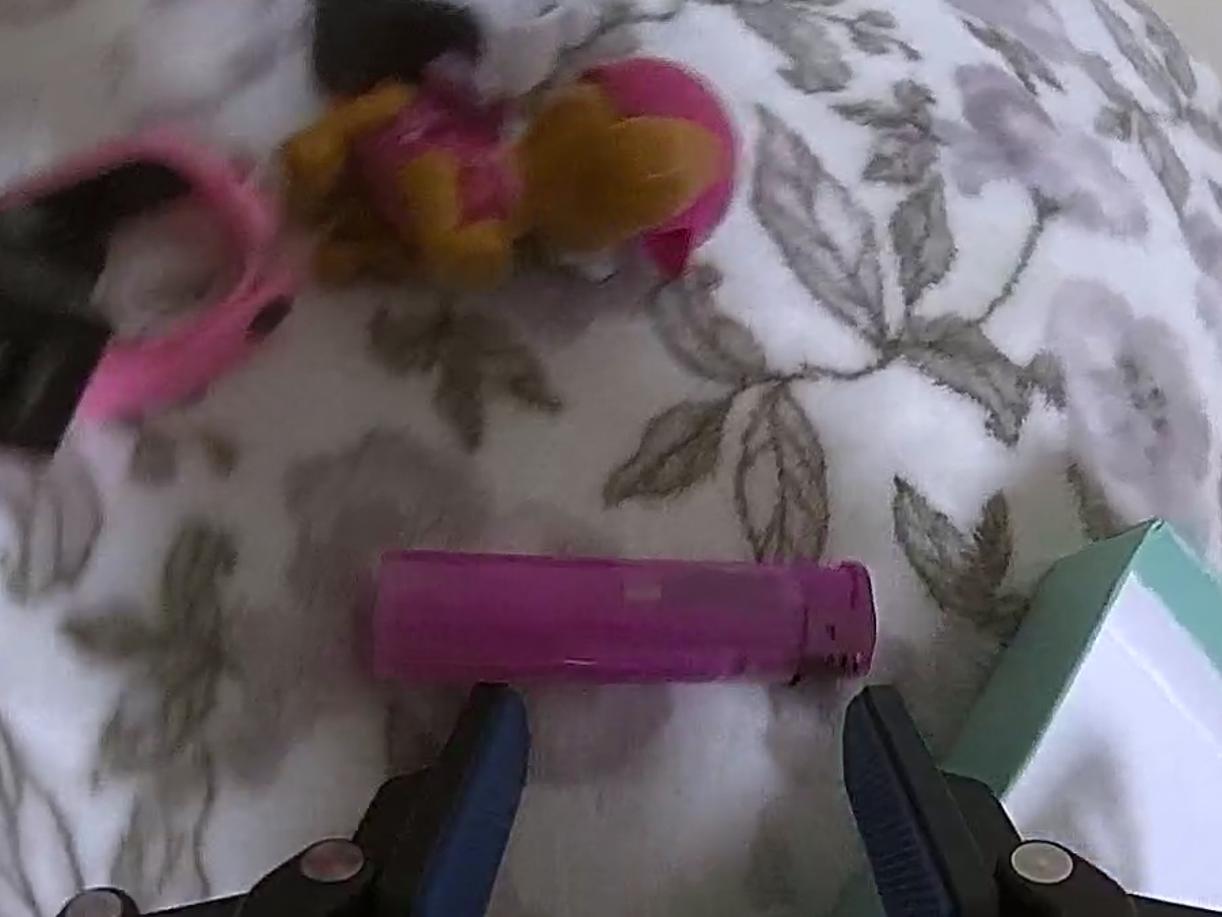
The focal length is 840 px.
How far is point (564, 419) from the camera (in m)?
0.140
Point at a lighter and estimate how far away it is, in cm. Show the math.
Location: (623, 621)
Edges: (365, 616), (876, 630)
Span in pixels = sqrt((876 - 365)**2 + (630 - 616)**2) = 511 px
Real span ~ 7.9 cm
Depth = focal length * real span / span in pixels = 840 * 7.9 / 511 = 13.0 cm
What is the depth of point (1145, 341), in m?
0.192
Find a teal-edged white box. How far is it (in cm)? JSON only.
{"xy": [1206, 750], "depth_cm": 15.5}
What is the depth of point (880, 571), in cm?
14.8
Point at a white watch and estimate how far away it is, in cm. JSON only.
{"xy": [446, 4], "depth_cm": 12.7}
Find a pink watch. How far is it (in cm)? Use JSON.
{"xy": [189, 289], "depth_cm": 12.7}
